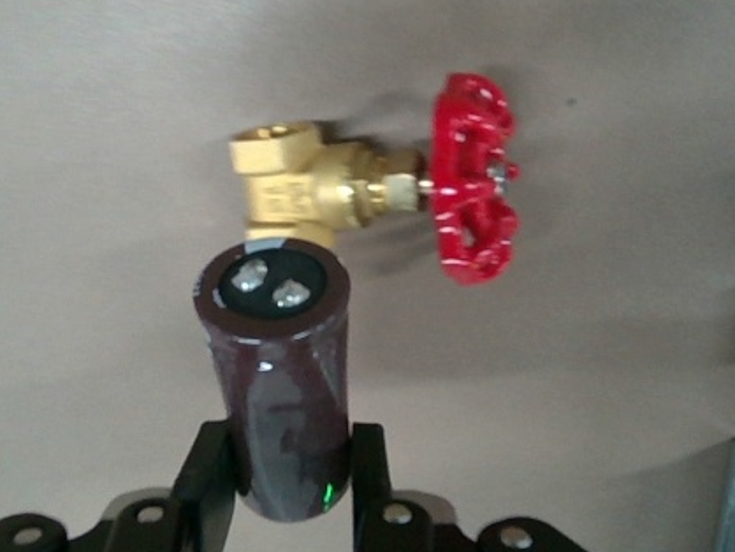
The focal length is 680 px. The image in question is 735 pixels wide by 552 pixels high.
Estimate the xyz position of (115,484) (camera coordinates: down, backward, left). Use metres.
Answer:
(0.074, -0.243, 0.090)

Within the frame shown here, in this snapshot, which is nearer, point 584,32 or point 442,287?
point 584,32

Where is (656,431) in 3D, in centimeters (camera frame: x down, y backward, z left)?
(4.9, -22.4, -9.2)

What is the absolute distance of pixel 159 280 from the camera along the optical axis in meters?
0.21

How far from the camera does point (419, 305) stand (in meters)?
0.21

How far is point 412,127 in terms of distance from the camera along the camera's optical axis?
19.1 cm

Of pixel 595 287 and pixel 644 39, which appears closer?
pixel 644 39

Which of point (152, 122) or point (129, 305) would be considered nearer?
point (152, 122)

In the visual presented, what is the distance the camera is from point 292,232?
0.18 metres

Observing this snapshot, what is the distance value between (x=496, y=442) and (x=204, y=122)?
0.14m

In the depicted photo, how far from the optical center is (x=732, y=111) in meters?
0.19

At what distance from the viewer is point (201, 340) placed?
0.22 meters

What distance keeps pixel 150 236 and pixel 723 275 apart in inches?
6.75

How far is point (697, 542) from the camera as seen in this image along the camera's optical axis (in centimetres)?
23.9

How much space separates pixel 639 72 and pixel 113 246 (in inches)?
6.36

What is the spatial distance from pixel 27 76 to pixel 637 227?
0.600ft

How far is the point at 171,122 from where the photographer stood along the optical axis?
0.635 feet

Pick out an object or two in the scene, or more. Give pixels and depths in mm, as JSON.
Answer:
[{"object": "red-handled brass valve", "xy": [371, 187], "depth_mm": 171}, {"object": "electrolytic capacitor", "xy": [278, 378], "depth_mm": 130}]
